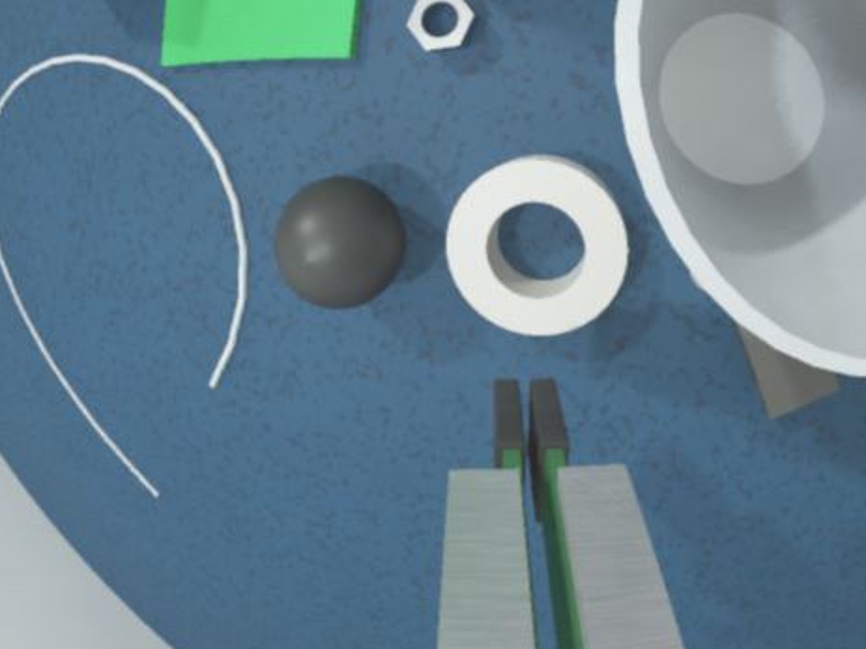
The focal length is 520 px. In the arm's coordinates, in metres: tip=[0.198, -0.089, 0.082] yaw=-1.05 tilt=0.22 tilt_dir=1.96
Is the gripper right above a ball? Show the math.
Ball: at (339, 242)
Spot straight below the gripper: (546, 334)
Gap right in the picture: about -0.057 m
Gap up in the picture: about 0.044 m
Picture right, in the arm's axes = (cos(yaw), sin(yaw)) = (cos(-1.05), sin(-1.05)) = (0.498, -0.867)
Picture up, in the arm's axes = (-sin(yaw), cos(yaw)) = (0.867, 0.498)
Move = gap right * picture right + gap up * picture up = -0.057 * (0.498, -0.867) + 0.044 * (0.867, 0.498) = (0.010, 0.071) m
Target = tip + move = (0.198, -0.089) + (0.010, 0.071) = (0.208, -0.018) m
Length of the move = sqrt(0.010^2 + 0.071^2) = 0.072 m
Lined up (within 0.02 m)? 0.072 >= 0.02, so no
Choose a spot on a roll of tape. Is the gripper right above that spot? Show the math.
Roll of tape: at (522, 292)
Spot straight below the gripper: (546, 334)
Gap right in the picture: about -0.007 m
Gap up in the picture: about 0.021 m
Picture right, in the arm's axes = (cos(yaw), sin(yaw)) = (cos(-1.05), sin(-1.05)) = (0.498, -0.867)
Picture up, in the arm's axes = (-sin(yaw), cos(yaw)) = (0.867, 0.498)
Move = gap right * picture right + gap up * picture up = -0.007 * (0.498, -0.867) + 0.021 * (0.867, 0.498) = (0.015, 0.017) m
Target = tip + move = (0.198, -0.089) + (0.015, 0.017) = (0.213, -0.072) m
Length of the move = sqrt(0.015^2 + 0.017^2) = 0.023 m
Lined up (within 0.02 m)? 0.023 >= 0.02, so no
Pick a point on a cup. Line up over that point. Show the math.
Cup: at (829, 90)
Spot straight below the gripper: (546, 334)
Gap right in the picture: about 0.091 m
Gap up in the picture: about 0.096 m
Picture right, in the arm's axes = (cos(yaw), sin(yaw)) = (cos(-1.05), sin(-1.05)) = (0.498, -0.867)
Picture up, in the arm's axes = (-sin(yaw), cos(yaw)) = (0.867, 0.498)
Move = gap right * picture right + gap up * picture up = 0.091 * (0.498, -0.867) + 0.096 * (0.867, 0.498) = (0.129, -0.031) m
Target = tip + move = (0.198, -0.089) + (0.129, -0.031) = (0.327, -0.120) m
Length of the move = sqrt(0.129^2 + (-0.031)^2) = 0.133 m
Lined up before moving (within 0.02 m)? 0.133 >= 0.02, so no
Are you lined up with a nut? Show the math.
Nut: at (429, 12)
Spot straight below the gripper: (546, 334)
Gap right in the picture: about -0.039 m
Gap up in the picture: about 0.116 m
Picture right, in the arm's axes = (cos(yaw), sin(yaw)) = (cos(-1.05), sin(-1.05)) = (0.498, -0.867)
Picture up, in the arm's axes = (-sin(yaw), cos(yaw)) = (0.867, 0.498)
Move = gap right * picture right + gap up * picture up = -0.039 * (0.498, -0.867) + 0.116 * (0.867, 0.498) = (0.081, 0.092) m
Target = tip + move = (0.198, -0.089) + (0.081, 0.092) = (0.279, 0.003) m
Length of the move = sqrt(0.081^2 + 0.092^2) = 0.123 m
Lined up (within 0.02 m)? 0.123 >= 0.02, so no
